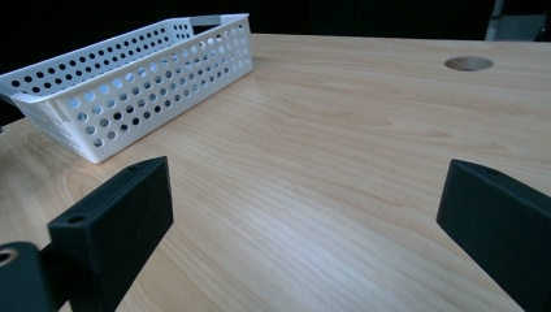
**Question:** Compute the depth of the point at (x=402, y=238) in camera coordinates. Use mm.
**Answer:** Approx. 165 millimeters.

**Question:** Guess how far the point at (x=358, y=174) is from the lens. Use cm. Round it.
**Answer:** Approx. 22 centimeters.

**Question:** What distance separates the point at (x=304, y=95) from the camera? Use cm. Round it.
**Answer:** Approx. 35 centimeters.

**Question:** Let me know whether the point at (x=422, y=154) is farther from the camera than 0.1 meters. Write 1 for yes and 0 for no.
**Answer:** 1

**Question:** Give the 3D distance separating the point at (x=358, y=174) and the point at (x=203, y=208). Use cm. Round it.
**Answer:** Approx. 12 centimeters.

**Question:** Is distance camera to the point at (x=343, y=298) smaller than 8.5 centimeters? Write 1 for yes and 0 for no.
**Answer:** 0

